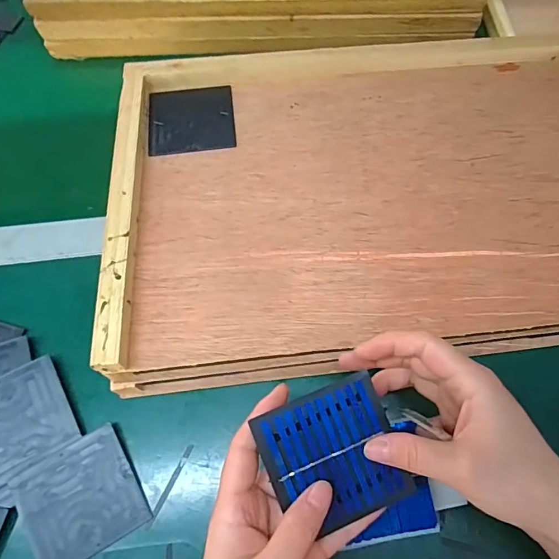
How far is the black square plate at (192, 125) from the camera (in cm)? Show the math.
Endpoints: (148, 121), (234, 121)
Actual size ≈ 8.3 cm
Size in the image = 234 − 148 = 86 px
Focal length ≈ 430 px
Depth = focal length × actual size / size in the image = 430 × 8.3 / 86 = 41.5 cm
